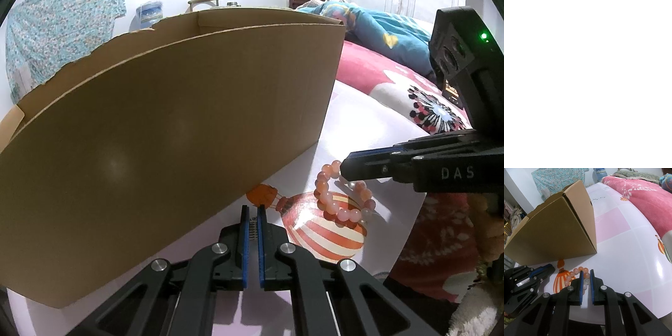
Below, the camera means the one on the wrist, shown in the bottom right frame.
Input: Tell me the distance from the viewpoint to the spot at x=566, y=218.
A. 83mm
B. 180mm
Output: A.
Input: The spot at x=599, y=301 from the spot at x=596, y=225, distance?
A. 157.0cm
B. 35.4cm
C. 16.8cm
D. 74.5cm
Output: C.
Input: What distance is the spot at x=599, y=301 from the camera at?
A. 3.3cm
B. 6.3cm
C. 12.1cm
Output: B.
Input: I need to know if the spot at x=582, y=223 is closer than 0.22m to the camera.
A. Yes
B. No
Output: A.
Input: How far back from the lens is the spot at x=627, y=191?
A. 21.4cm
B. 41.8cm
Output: A.
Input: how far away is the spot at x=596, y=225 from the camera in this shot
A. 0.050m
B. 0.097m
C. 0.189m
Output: C.
